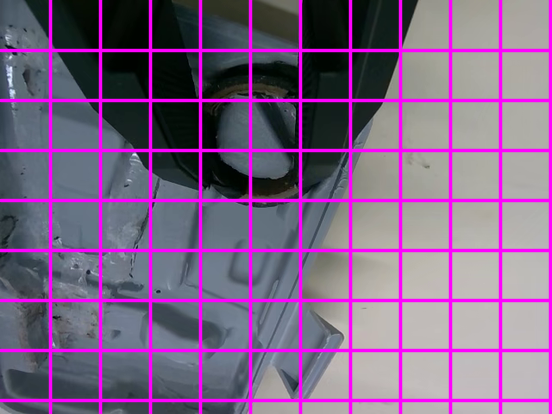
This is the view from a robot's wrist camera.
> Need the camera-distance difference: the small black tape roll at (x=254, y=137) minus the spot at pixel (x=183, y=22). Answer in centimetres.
2 cm
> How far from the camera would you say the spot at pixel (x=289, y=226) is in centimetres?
12 cm
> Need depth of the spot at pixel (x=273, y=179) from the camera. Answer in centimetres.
11 cm
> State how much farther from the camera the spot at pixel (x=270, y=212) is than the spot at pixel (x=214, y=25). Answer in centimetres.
4 cm
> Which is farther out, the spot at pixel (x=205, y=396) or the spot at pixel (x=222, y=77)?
the spot at pixel (x=205, y=396)
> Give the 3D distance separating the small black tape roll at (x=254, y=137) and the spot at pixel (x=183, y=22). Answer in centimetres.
4 cm
